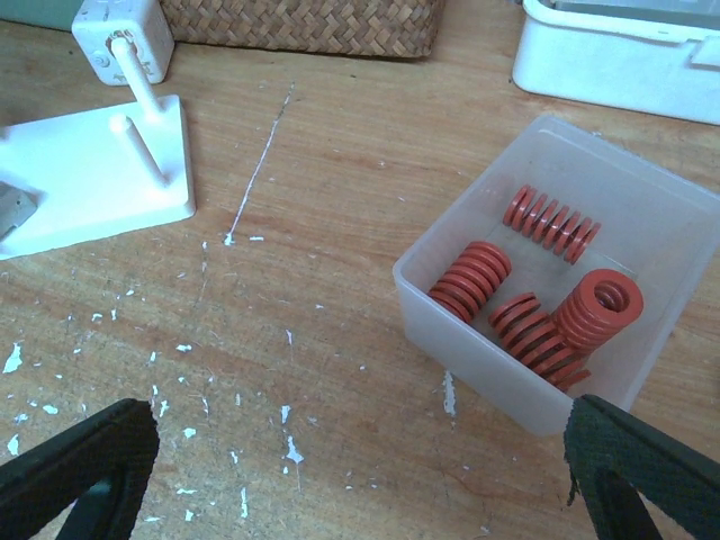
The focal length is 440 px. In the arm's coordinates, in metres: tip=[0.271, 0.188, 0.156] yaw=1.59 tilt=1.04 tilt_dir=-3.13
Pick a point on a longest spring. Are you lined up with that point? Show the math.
Longest spring: at (531, 338)
Spot straight below the gripper: (364, 491)
Offset right in the image ≈ 0.085 m
Offset up in the image ≈ 0.067 m
Image right, in the arm's axes = (cos(yaw), sin(yaw)) = (cos(1.59), sin(1.59)) = (-0.019, 1.000)
Image up, in the arm's axes = (-sin(yaw), cos(yaw)) = (-1.000, -0.019)
Move = offset right * image right + offset up * image up = 0.085 * (-0.019, 1.000) + 0.067 * (-1.000, -0.019) = (-0.069, 0.084) m
New position = tip + move = (0.271, 0.188) + (-0.069, 0.084) = (0.202, 0.272) m
Length of the move = sqrt((-0.069)^2 + 0.084^2) = 0.109 m
Lined up (within 0.02 m)? 0.109 >= 0.02, so no
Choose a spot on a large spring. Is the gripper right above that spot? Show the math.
Large spring: at (564, 231)
Spot straight below the gripper: (364, 491)
Offset right in the image ≈ 0.121 m
Offset up in the image ≈ 0.138 m
Image right, in the arm's axes = (cos(yaw), sin(yaw)) = (cos(1.59), sin(1.59)) = (-0.019, 1.000)
Image up, in the arm's axes = (-sin(yaw), cos(yaw)) = (-1.000, -0.019)
Move = offset right * image right + offset up * image up = 0.121 * (-0.019, 1.000) + 0.138 * (-1.000, -0.019) = (-0.140, 0.118) m
New position = tip + move = (0.271, 0.188) + (-0.140, 0.118) = (0.131, 0.306) m
Length of the move = sqrt((-0.140)^2 + 0.118^2) = 0.183 m
Lined up (within 0.02 m)? 0.183 >= 0.02, so no
